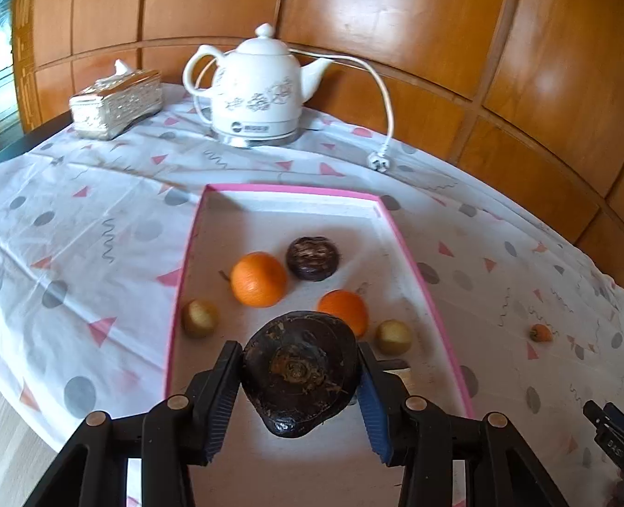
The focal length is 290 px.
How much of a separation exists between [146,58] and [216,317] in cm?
71.6

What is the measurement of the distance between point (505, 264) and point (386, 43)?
0.406m

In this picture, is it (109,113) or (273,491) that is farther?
(109,113)

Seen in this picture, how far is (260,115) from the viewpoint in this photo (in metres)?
0.376

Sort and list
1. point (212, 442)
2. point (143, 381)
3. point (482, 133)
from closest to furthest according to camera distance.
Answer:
point (212, 442)
point (143, 381)
point (482, 133)

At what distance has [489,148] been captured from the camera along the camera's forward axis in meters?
0.435

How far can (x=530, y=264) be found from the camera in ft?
1.199

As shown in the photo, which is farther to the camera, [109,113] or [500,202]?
[500,202]

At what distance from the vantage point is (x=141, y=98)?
417 mm

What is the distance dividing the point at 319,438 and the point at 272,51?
1.502ft

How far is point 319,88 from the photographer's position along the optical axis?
472 millimetres

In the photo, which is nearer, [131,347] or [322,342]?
[322,342]

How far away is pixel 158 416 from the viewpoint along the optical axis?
5.9 centimetres

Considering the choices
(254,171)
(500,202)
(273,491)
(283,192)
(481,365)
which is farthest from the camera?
(500,202)

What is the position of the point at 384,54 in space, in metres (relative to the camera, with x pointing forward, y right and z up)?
(0.397, 0.130, 0.348)

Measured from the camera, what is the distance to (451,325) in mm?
239

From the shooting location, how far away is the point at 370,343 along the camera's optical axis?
0.672ft

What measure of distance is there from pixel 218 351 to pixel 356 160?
359mm

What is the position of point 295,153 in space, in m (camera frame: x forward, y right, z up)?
(0.385, -0.022, 0.142)

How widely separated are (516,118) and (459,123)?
11.8 centimetres

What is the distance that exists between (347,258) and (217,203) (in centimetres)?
14.0

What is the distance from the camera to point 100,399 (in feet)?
0.427

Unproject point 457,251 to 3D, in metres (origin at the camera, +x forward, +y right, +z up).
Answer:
(0.330, 0.186, 0.005)
